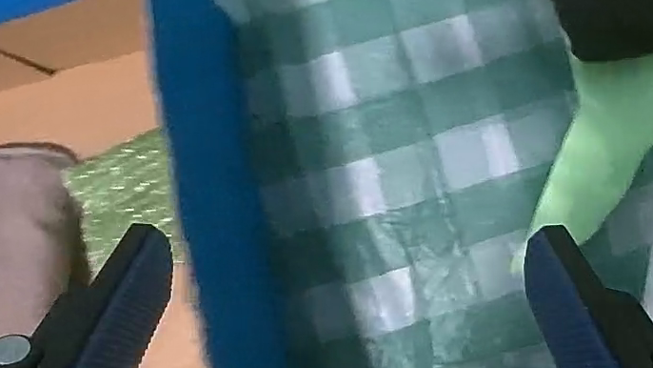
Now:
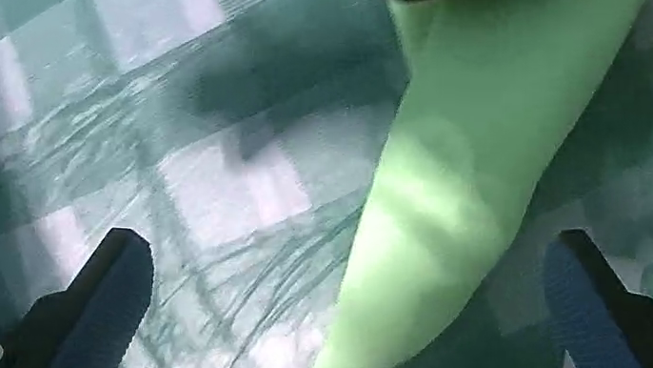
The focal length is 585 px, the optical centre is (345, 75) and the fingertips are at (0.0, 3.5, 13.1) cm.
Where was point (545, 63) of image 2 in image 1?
[644, 106]
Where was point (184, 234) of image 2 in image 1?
[444, 179]
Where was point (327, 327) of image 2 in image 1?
[519, 242]
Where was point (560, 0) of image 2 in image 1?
out of view
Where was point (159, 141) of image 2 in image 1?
[436, 125]
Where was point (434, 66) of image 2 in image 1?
[593, 98]
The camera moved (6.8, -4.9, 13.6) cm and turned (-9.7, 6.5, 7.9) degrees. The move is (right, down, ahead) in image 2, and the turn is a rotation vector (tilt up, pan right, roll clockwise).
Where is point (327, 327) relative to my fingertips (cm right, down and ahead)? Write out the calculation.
In image 1: (519, 242)
Lens distortion: large, but it mostly cancels out here
Without the rotation = (519, 242) rotated by (9.7, -6.5, -7.9) degrees = (458, 117)
Shift in y = 117 - 327 = -210 px
Pixels from centre = 117 - 75 = 42 px
Depth = (focal length × move down - pixels from centre × move ahead) / shift = (585 × (-4.9) - 42 × 13.6) / (-210) = (-2866.5 - 571.2) / (-210) = -3437.7 / (-210) = 16.4 cm
Right of the camera ≈ -0.5 cm
Down from the camera ≈ 7.5 cm
Offset = (right, down, depth) - fingertips = (-0.5, 7.5, 16.4) - (0.0, 3.5, 13.1) = (-0.5, 4.0, 3.3) cm
Would the fingertips close on that exact spot? no
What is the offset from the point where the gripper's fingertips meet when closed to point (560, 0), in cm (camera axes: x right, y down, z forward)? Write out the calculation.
In image 1: out of view, so can't triangulate
Depth by eye ≈ 14.4 cm
Right of the camera ≈ 5.6 cm
Down from the camera ≈ -2.0 cm
Offset = (right, down, depth) - fingertips = (5.6, -2.0, 14.4) - (0.0, 3.5, 13.1) = (5.6, -5.5, 1.3) cm
Would the fingertips close on that exact spot? no
